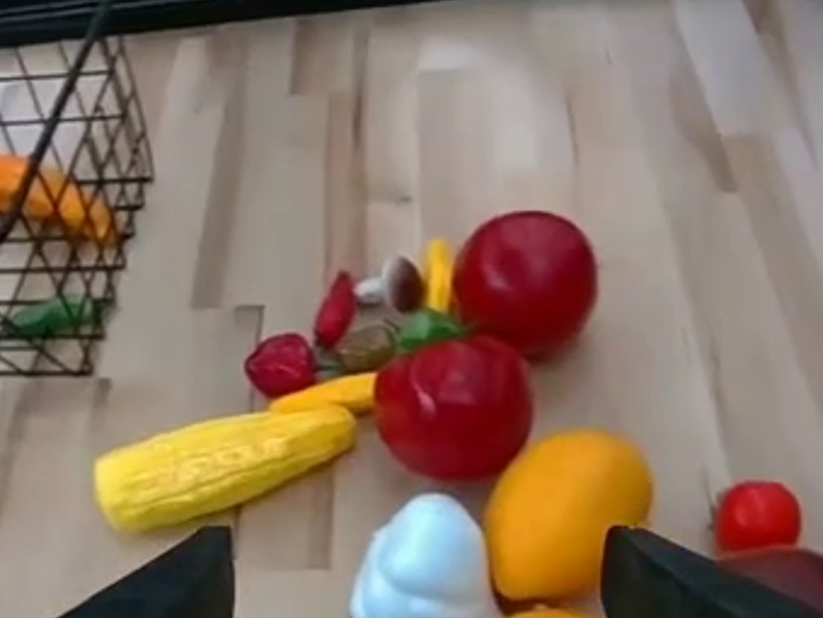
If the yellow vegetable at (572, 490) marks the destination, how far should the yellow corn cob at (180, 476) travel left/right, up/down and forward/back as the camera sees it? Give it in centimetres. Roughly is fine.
16 centimetres right / 0 centimetres down / 5 centimetres back.
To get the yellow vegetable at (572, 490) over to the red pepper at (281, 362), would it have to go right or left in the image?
Left.
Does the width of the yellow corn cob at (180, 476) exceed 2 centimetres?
Yes.
